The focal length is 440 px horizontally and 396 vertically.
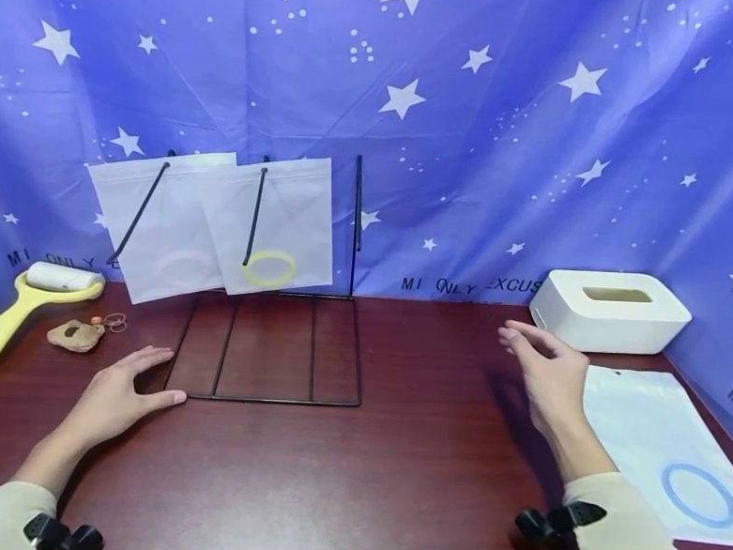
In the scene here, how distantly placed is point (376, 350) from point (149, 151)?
434 millimetres

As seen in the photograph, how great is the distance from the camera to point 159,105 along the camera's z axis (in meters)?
0.466

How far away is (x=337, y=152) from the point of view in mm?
527

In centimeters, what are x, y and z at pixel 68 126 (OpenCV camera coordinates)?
(-36.4, -20.1, 49.2)

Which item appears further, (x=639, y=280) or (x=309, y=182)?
(x=639, y=280)

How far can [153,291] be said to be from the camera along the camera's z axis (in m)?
0.595

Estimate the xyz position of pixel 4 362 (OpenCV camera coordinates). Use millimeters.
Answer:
(-478, 130, 541)

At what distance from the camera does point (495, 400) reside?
24.54 inches

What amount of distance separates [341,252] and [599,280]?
397mm

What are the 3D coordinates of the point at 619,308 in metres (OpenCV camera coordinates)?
(0.362, 0.052, 0.673)

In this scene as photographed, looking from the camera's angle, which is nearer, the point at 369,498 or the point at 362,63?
the point at 362,63

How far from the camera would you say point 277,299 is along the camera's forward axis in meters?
0.705

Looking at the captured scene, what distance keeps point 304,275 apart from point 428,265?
0.685 ft

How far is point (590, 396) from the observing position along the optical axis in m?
0.640

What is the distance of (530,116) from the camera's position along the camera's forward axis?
22.51 inches

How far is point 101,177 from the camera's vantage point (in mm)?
456

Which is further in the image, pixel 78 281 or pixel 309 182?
pixel 78 281

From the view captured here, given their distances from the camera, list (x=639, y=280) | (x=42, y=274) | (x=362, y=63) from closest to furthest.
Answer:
(x=362, y=63) < (x=42, y=274) < (x=639, y=280)

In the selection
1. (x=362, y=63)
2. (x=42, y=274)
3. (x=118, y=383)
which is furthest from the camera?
(x=42, y=274)

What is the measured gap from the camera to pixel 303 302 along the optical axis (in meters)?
0.715

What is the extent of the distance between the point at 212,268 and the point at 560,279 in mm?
518

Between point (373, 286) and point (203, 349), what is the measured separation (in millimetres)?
289

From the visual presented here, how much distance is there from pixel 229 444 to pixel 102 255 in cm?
38.1
